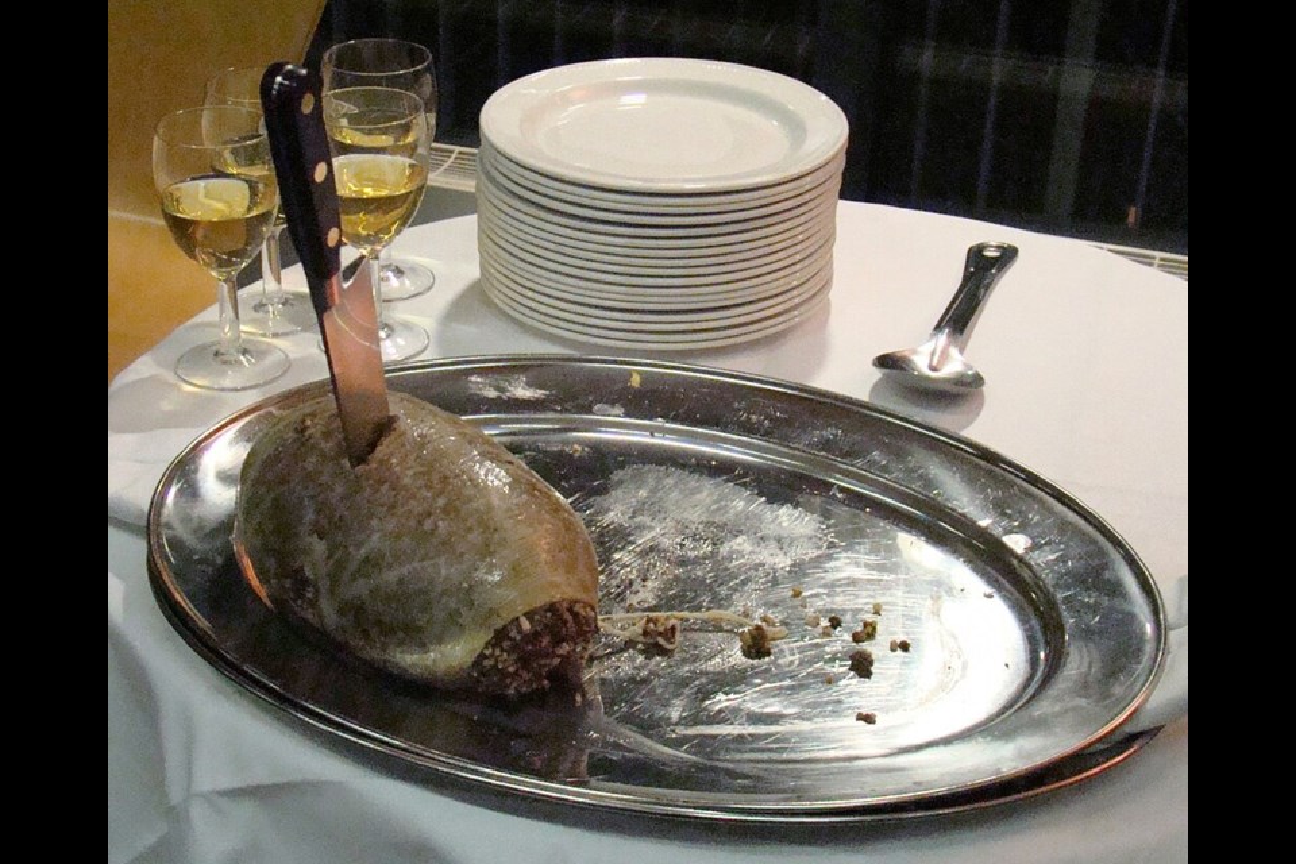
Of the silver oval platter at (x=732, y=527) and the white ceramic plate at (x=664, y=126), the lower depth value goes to the silver oval platter.
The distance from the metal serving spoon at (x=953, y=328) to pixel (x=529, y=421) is 23.1 centimetres.
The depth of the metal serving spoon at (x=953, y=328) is 115.6 centimetres.
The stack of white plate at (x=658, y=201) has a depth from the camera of 112.4 centimetres.
